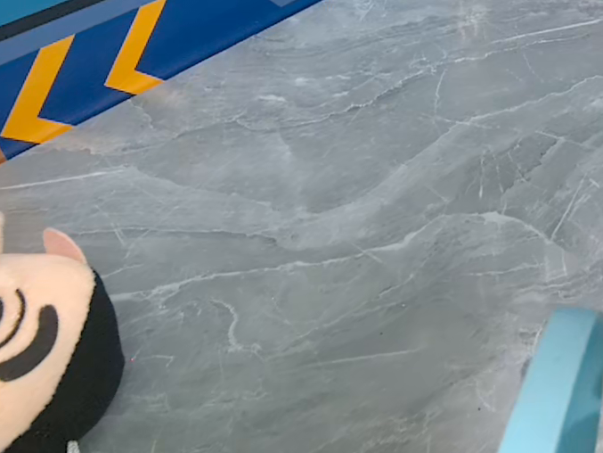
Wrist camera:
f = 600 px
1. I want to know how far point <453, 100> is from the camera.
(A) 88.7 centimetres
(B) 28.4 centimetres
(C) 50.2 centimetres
C
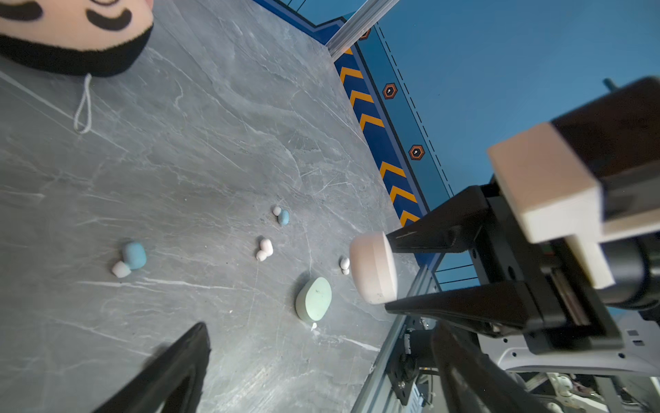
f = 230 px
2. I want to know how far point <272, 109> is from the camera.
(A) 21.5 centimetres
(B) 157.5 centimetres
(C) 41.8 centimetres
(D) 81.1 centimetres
C
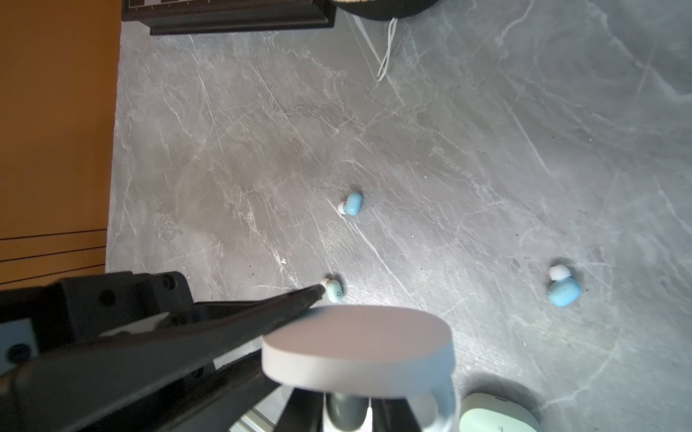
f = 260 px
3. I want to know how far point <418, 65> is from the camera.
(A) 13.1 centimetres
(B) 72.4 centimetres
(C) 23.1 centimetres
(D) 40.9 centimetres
C
